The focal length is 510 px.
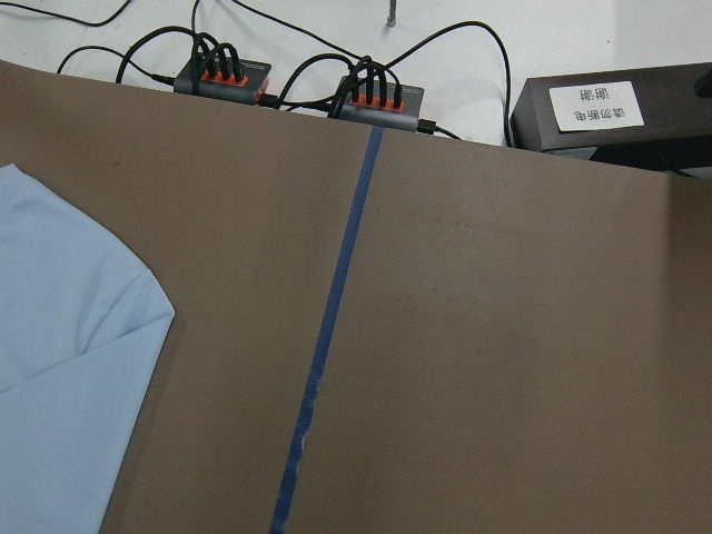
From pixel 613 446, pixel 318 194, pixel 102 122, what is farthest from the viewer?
pixel 102 122

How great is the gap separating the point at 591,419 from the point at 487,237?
155 mm

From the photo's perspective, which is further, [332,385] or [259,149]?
[259,149]

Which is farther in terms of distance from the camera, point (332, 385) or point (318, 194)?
point (318, 194)

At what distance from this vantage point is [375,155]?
0.44 m

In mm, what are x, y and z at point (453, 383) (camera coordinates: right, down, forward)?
(71, 88, 381)

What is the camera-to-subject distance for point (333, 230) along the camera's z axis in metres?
0.42

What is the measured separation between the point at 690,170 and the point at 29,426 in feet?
2.07

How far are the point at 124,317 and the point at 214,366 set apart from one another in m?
0.08

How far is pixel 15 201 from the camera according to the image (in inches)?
17.33

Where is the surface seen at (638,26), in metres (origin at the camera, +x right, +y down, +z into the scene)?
(0.326, -0.278, 0.596)

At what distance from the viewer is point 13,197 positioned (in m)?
0.44

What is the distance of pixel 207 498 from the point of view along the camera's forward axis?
36.3cm

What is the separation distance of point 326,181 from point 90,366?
0.24 meters

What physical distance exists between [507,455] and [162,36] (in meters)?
0.59

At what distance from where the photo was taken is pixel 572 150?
1.574ft

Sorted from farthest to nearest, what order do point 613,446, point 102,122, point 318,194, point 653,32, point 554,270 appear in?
point 653,32 → point 102,122 → point 318,194 → point 554,270 → point 613,446

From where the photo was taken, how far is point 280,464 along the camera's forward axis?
0.37 metres

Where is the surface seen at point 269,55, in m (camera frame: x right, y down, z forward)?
(-0.103, -0.247, 0.605)

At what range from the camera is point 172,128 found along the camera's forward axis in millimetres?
458

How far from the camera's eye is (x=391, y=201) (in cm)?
42.9

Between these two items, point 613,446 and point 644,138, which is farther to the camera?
point 644,138

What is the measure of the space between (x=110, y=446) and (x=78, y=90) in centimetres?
32.0
